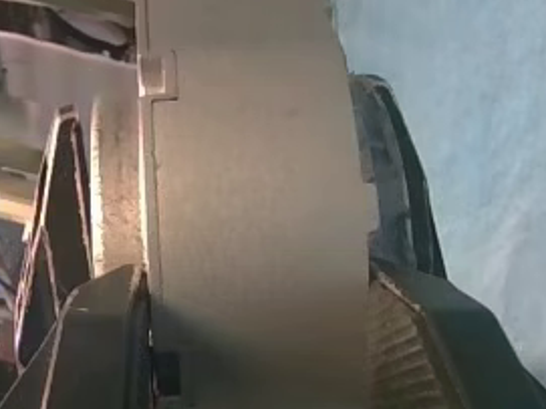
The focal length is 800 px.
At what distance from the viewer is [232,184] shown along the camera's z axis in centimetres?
9.1

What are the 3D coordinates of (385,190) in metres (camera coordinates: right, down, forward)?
(0.015, -0.002, 0.114)

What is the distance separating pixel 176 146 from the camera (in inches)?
3.64

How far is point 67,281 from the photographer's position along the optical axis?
116 millimetres

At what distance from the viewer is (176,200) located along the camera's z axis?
3.55 inches

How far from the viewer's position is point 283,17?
0.349ft

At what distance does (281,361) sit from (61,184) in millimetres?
47

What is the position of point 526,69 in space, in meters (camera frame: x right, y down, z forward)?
(0.099, -0.053, 0.328)

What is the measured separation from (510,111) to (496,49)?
41mm

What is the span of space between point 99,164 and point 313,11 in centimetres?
3.5

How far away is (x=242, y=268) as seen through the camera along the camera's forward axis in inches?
3.55

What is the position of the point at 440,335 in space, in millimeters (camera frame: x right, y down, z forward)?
(16, 12, 78)

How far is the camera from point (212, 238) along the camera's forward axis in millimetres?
90

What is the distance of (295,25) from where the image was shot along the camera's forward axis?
0.105 m

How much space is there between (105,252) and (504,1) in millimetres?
305

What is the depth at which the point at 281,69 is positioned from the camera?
99 millimetres
